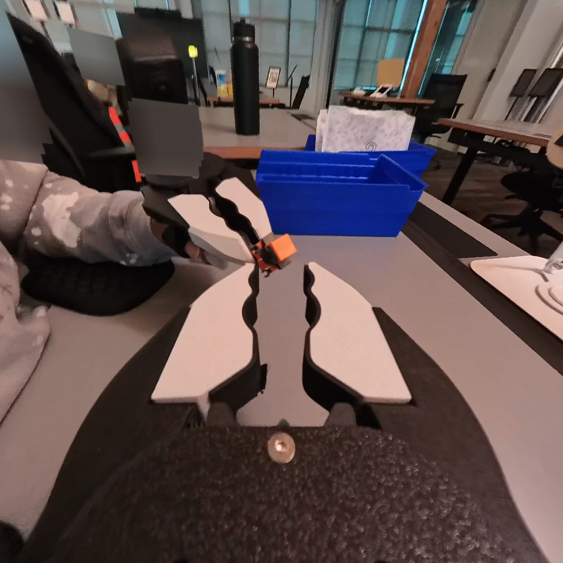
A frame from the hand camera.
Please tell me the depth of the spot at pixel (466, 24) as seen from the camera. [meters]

4.15 meters

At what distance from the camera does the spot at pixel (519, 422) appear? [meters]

0.21 meters

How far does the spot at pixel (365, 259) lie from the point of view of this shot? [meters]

0.40 meters

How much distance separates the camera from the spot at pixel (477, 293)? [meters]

0.34 meters

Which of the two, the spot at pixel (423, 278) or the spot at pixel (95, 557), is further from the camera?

The spot at pixel (423, 278)

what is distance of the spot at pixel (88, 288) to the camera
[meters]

0.29 meters

